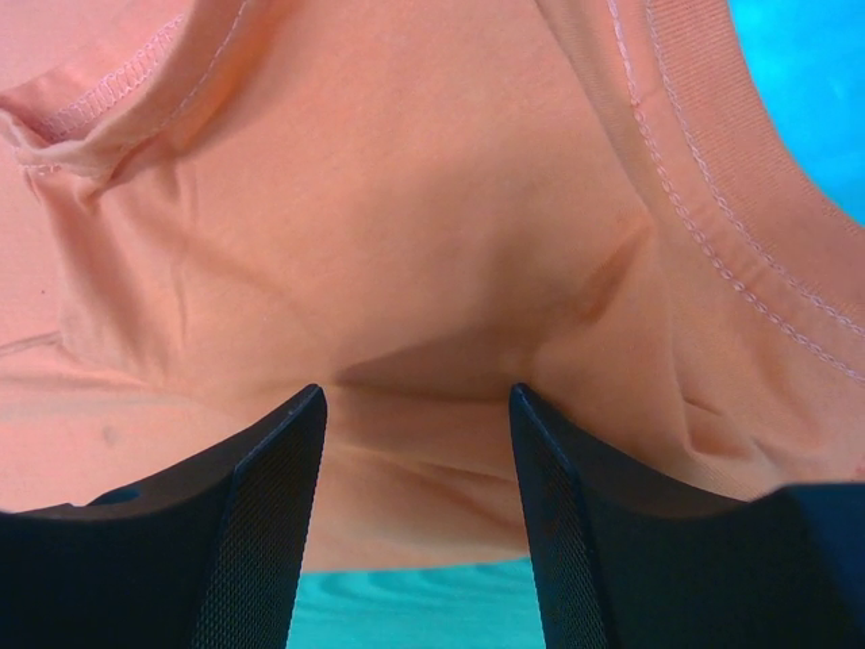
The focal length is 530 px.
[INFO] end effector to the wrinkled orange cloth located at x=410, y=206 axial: 39 millimeters
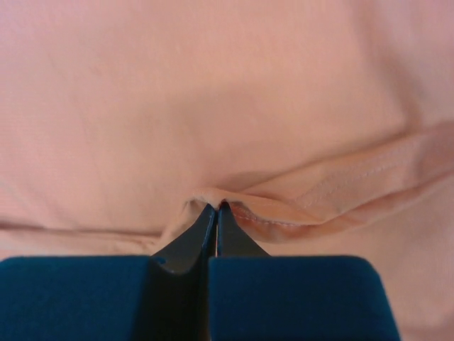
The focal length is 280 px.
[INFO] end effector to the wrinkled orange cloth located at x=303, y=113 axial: 47 millimeters
